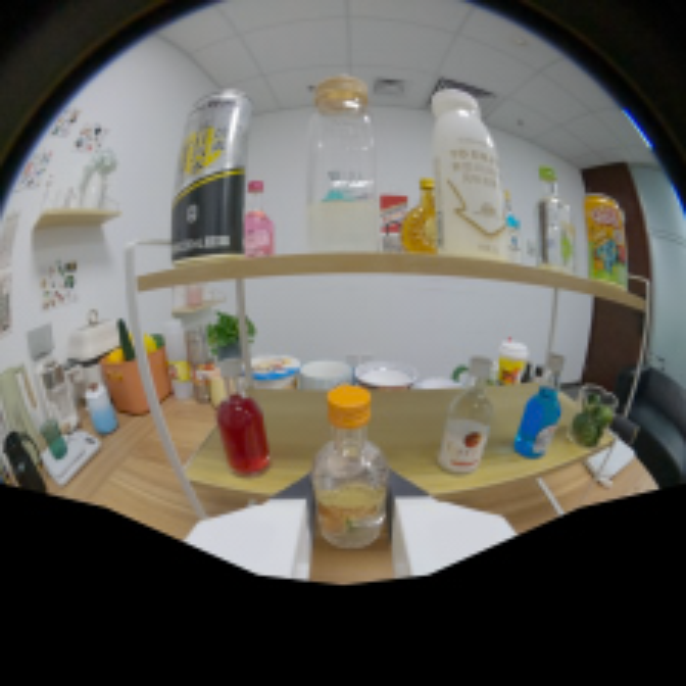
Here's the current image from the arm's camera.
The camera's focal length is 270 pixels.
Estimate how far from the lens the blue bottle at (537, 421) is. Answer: 18.5 cm
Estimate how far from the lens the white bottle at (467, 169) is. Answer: 13.1 cm
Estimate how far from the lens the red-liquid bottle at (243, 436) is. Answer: 18.6 cm
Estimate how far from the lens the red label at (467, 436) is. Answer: 18.0 cm
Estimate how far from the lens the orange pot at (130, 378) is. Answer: 49.5 cm
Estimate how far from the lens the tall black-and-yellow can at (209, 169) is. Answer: 12.9 cm
